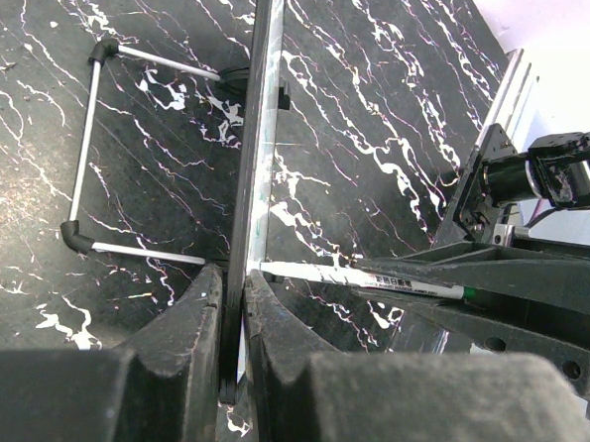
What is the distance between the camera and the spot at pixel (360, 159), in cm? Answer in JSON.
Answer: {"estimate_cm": 47}
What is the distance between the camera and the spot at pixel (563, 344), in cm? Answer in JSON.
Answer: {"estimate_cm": 21}
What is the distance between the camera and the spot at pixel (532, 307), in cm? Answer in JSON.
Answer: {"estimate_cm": 24}
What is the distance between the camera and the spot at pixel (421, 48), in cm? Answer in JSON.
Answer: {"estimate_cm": 58}
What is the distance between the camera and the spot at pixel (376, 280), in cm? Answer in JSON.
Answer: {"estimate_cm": 26}
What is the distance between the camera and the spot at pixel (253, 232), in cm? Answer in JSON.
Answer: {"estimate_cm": 14}
